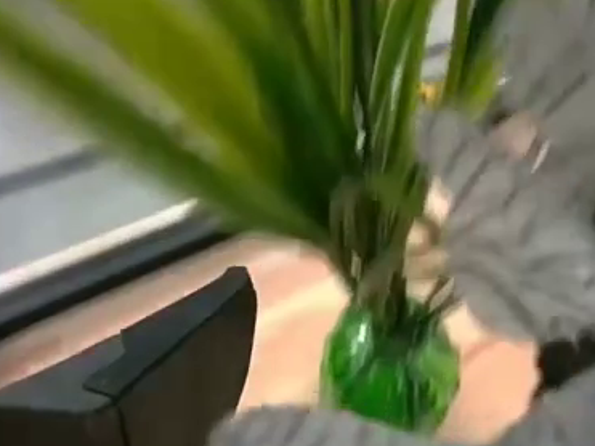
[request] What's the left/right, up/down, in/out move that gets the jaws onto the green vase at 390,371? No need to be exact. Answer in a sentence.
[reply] Relative to the jaws and in their own frame, the green vase at 390,371 is 0 centimetres left, 8 centimetres down and 8 centimetres forward.
